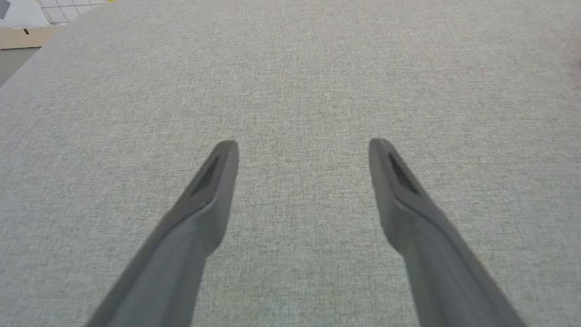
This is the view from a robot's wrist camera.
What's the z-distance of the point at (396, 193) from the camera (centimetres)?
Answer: ~8.5 centimetres
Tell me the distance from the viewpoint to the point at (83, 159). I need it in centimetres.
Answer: ~21.8 centimetres
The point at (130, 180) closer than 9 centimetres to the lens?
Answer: no
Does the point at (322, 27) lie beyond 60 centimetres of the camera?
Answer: no
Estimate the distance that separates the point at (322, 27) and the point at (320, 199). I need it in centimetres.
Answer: ~17.7 centimetres
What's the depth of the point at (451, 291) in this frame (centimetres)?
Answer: ~6.4 centimetres
